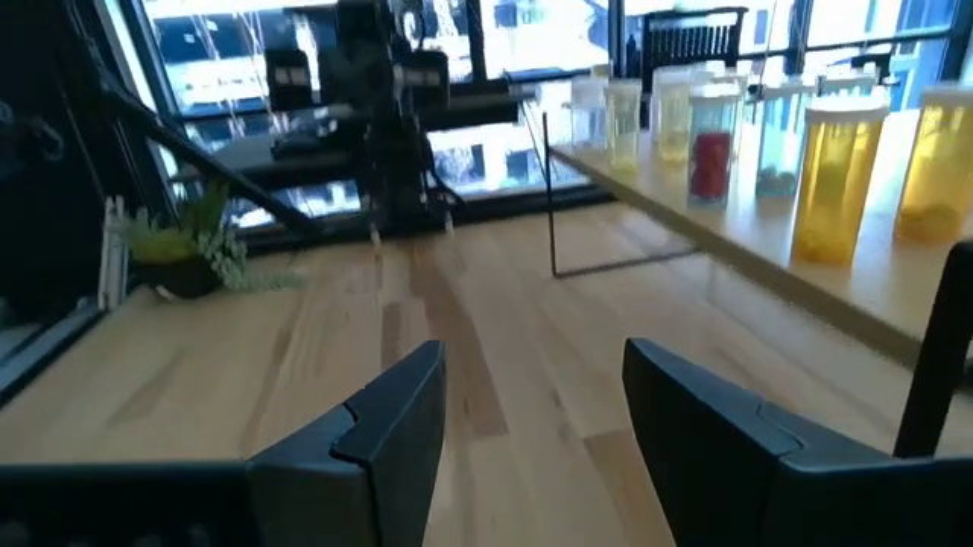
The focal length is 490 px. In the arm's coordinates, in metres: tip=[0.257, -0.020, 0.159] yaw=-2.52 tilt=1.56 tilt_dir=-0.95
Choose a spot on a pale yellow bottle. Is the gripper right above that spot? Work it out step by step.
Pale yellow bottle: at (846, 119)
Going straight down, the gripper lands: below the picture
Offset right in the picture ~ 0.116 m
Offset up in the picture ~ 0.087 m
Picture right, in the arm's axes = (cos(yaw), sin(yaw)) = (cos(-2.52), sin(-2.52)) = (-0.813, -0.582)
Picture up, in the arm's axes = (-sin(yaw), cos(yaw)) = (0.582, -0.813)
Move = offset right * picture right + offset up * picture up = 0.116 * (-0.813, -0.582) + 0.087 * (0.582, -0.813) = (-0.044, -0.138) m
New position = tip + move = (0.257, -0.020) + (-0.044, -0.138) = (0.213, -0.158) m
Length of the move = sqrt((-0.044)**2 + (-0.138)**2) = 0.145 m
Lined up (within 0.02 m)? 0.145 >= 0.02, so no
